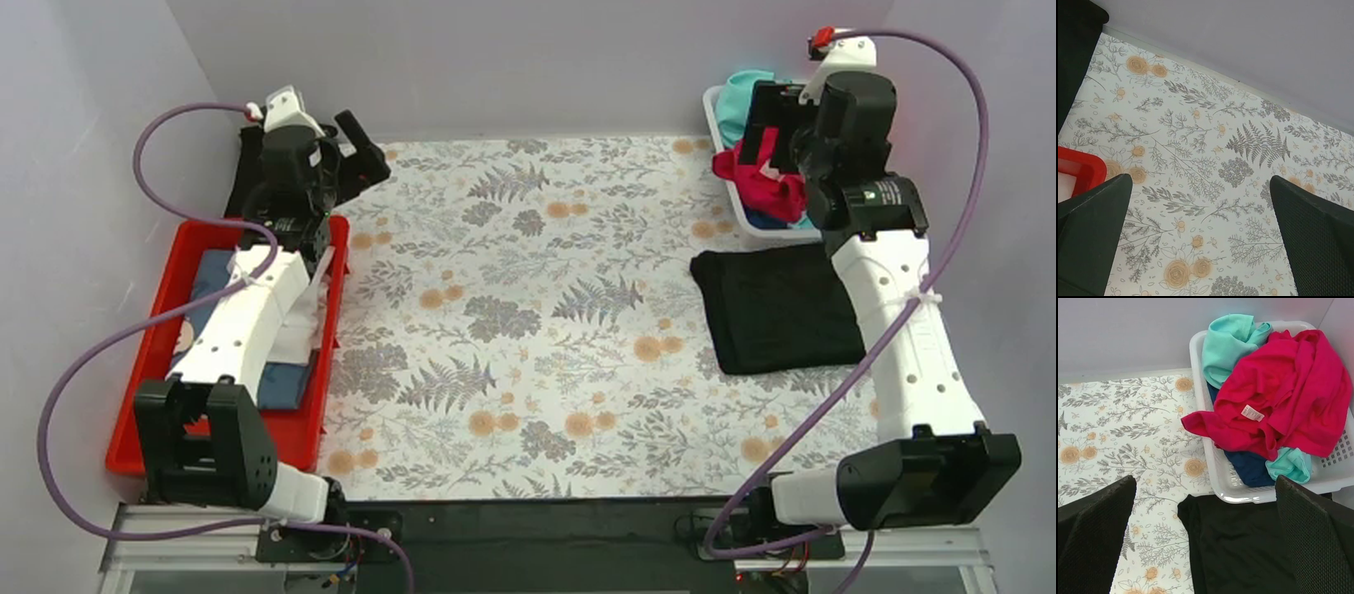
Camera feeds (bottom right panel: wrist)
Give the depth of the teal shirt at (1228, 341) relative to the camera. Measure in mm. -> ~448 mm
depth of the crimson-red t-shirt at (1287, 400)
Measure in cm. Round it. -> ~42 cm
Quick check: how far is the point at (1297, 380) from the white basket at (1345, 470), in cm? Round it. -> ~18 cm
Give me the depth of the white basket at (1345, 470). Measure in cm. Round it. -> ~42 cm
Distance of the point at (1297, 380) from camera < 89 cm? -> yep
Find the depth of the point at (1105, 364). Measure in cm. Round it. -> ~57 cm
